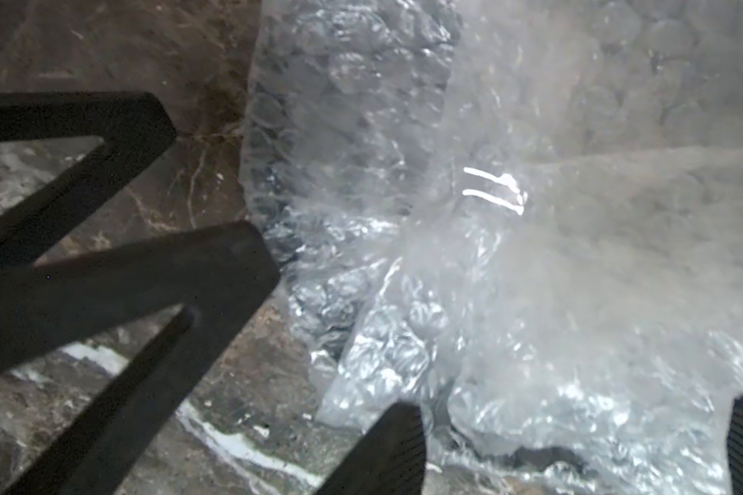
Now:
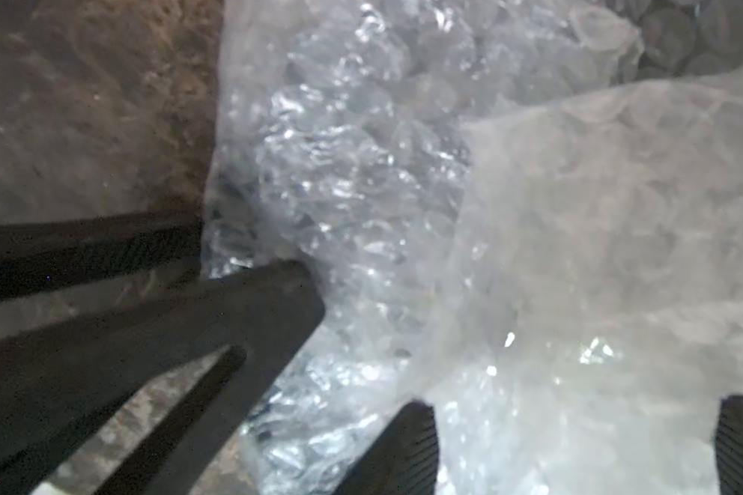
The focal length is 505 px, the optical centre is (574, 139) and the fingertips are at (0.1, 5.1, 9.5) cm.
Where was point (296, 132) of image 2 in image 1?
[323, 11]
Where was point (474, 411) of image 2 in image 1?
[463, 251]
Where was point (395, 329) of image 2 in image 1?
[397, 189]
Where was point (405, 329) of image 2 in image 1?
[405, 188]
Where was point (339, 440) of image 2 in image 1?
[354, 280]
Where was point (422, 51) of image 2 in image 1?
out of view
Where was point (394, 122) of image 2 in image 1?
[399, 7]
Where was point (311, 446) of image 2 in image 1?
[331, 285]
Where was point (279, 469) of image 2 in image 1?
[305, 306]
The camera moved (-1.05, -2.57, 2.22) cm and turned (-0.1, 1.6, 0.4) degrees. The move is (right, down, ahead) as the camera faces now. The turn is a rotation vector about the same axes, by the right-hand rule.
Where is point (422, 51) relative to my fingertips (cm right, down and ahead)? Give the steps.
Same point in image 1: out of view, so can't triangulate
Estimated depth ≈ 9.7 cm
Right of the camera = (x - centre x) × depth / focal length = (422 - 574) × 9.7 / 505 = -2.9 cm
Down from the camera = (y - centre y) × depth / focal length = (51 - 139) × 9.7 / 505 = -1.7 cm
Offset = (right, down, depth) - fingertips = (-2.9, -1.7, 9.7) - (0.1, 5.1, 9.5) = (-3.0, -6.8, 0.2) cm
Is that point where the fingertips would close? no
